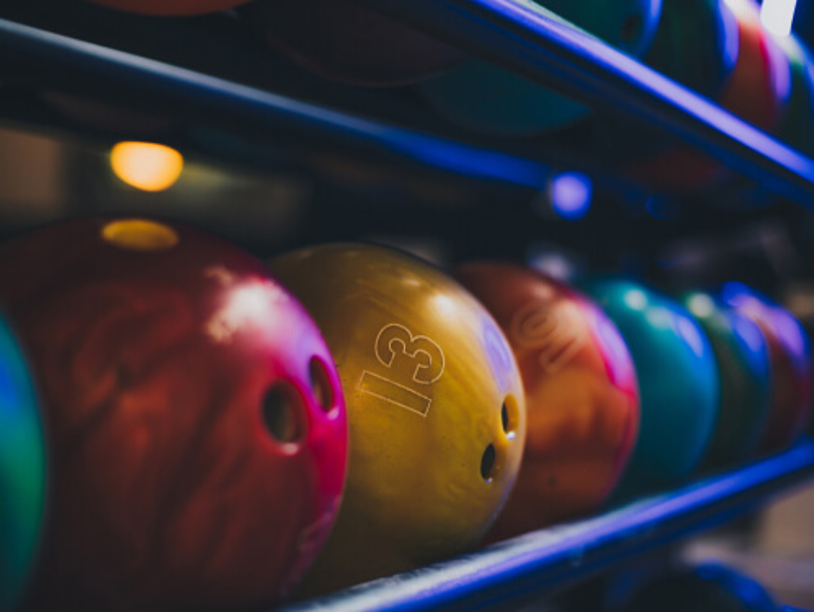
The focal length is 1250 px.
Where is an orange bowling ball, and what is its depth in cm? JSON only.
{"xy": [560, 394], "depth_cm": 102.0}
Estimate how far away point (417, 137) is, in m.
1.225
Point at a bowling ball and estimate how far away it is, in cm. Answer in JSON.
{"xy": [411, 407], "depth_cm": 87.7}
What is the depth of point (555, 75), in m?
0.950
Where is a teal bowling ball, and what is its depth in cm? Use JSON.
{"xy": [663, 383], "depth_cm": 116.9}
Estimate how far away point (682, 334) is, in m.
1.203
